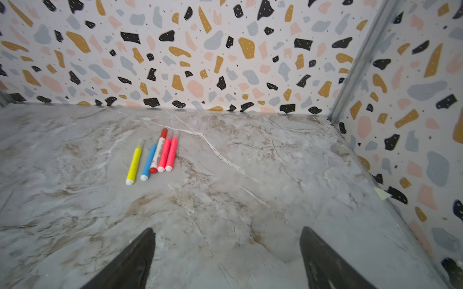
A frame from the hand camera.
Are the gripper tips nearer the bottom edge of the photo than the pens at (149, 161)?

yes

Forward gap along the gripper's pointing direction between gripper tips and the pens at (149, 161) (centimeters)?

26.4

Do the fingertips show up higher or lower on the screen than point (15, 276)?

higher

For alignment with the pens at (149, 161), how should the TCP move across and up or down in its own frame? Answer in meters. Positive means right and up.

(-0.182, -0.121)

